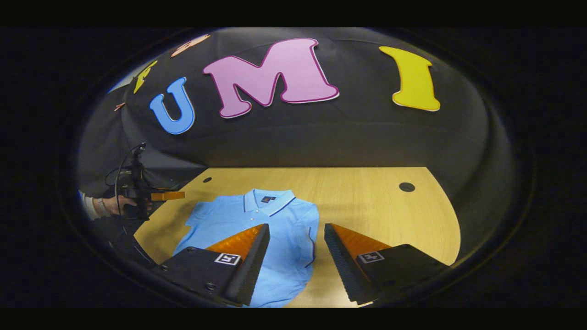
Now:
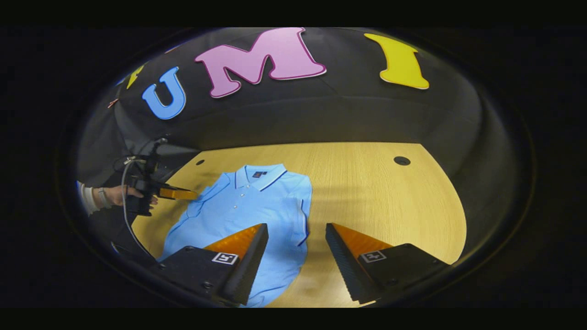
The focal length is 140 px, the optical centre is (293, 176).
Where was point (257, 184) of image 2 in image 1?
[266, 209]
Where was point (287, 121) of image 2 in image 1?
[297, 145]
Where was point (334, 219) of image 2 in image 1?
hidden
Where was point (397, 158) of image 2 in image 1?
[402, 184]
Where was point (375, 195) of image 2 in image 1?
[378, 222]
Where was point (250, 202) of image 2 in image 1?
hidden
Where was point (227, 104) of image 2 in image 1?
[237, 125]
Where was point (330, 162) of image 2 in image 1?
[338, 189]
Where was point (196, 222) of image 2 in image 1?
[205, 239]
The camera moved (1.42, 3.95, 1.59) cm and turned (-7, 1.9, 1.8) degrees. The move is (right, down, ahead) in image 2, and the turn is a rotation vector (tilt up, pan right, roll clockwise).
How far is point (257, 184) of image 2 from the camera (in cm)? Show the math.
Match in image 1: (266, 209)
Lens distortion: too large to triangulate
Depth: about 39.8 cm
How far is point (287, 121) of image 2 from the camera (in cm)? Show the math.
Match in image 1: (297, 145)
Lens distortion: too large to triangulate
Depth: about 47.5 cm
